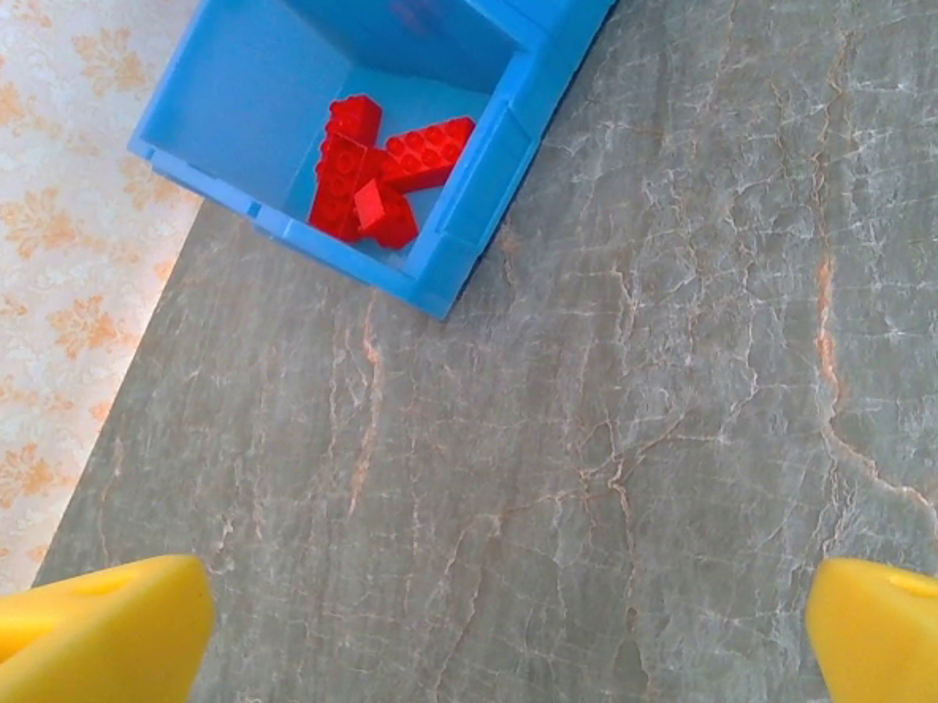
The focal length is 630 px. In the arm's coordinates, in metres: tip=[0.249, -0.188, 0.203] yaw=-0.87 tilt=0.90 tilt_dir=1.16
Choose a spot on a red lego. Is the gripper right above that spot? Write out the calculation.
Red lego: pixel (423, 154)
Going straight down, the gripper lands at: (752, 569)
Error right in the image ≈ -0.154 m
Error up in the image ≈ 0.242 m
Image right, in the arm's axes = (cos(yaw), sin(yaw)) = (cos(-0.87), sin(-0.87)) = (0.645, -0.764)
Image up, in the arm's axes = (-sin(yaw), cos(yaw)) = (0.764, 0.645)
Move = error right · image right + error up · image up = -0.154 · (0.645, -0.764) + 0.242 · (0.764, 0.645) = (0.086, 0.274) m
New position = tip + move = (0.249, -0.188) + (0.086, 0.274) = (0.335, 0.086) m
Length of the move = √(0.086² + 0.274²) = 0.287 m
Lined up (within 0.02 m)? 0.287 ≥ 0.02, so no
